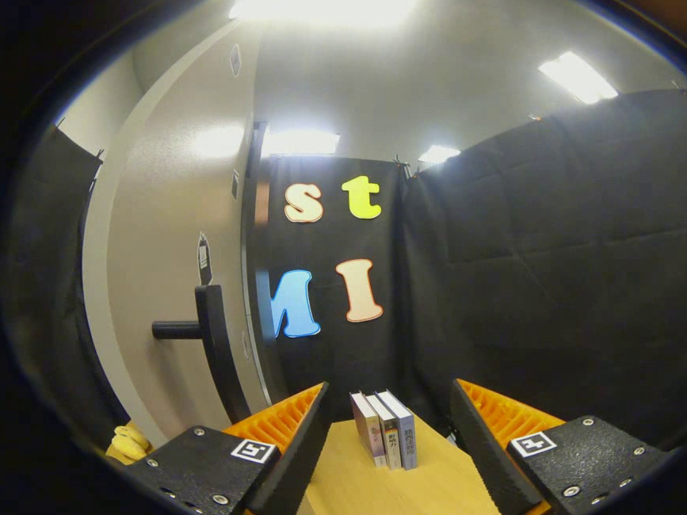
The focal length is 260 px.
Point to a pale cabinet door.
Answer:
(172,242)

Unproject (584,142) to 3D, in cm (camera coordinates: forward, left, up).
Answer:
(46.2, -71.5, 45.4)

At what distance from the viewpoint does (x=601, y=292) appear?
0.438 m

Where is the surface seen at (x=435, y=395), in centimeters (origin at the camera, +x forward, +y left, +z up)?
(92.7, -37.6, -69.2)

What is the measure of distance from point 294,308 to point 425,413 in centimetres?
80.1

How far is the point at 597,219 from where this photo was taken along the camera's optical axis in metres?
0.459

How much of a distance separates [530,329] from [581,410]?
38.3 cm

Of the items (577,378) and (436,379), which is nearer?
(577,378)

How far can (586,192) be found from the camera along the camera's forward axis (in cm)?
48.6

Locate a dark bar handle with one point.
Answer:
(216, 345)

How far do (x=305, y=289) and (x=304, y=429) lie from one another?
99.7cm

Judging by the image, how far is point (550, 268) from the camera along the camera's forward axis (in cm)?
60.3

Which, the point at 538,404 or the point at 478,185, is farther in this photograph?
the point at 478,185

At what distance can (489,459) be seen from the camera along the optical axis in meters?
0.056

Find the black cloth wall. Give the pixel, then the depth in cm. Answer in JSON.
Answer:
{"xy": [577, 282], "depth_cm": 51.5}

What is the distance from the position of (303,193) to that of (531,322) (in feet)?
3.682

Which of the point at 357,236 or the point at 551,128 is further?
the point at 357,236

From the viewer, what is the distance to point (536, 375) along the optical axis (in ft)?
1.889

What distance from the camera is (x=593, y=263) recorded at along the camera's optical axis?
472mm

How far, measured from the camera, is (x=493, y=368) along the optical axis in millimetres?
734
